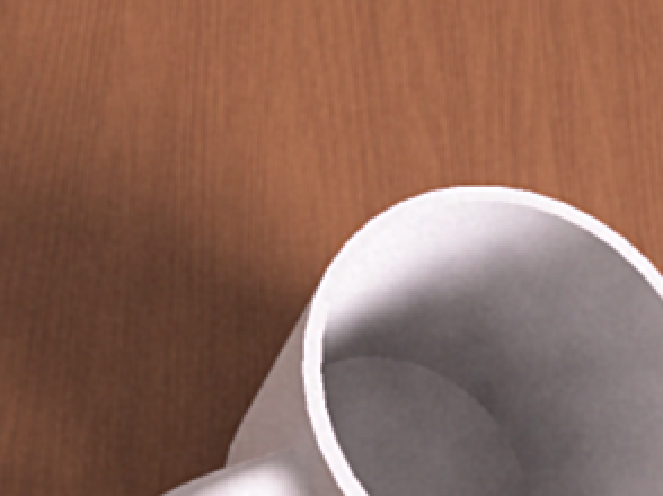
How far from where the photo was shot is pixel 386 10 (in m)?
0.359

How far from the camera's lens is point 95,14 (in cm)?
33.3

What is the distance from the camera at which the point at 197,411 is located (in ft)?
0.952

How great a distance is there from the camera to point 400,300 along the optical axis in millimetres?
271

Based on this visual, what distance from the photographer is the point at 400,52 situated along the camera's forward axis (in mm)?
353

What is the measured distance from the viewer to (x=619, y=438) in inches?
9.94

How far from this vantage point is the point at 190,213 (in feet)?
1.028

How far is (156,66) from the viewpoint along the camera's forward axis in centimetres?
33.1

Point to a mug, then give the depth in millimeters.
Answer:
(458, 431), 300 millimeters

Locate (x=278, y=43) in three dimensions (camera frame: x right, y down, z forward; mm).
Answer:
(-15, -59, 344)

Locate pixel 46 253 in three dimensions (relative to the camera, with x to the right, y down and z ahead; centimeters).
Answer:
(-7.1, 0.1, 29.9)
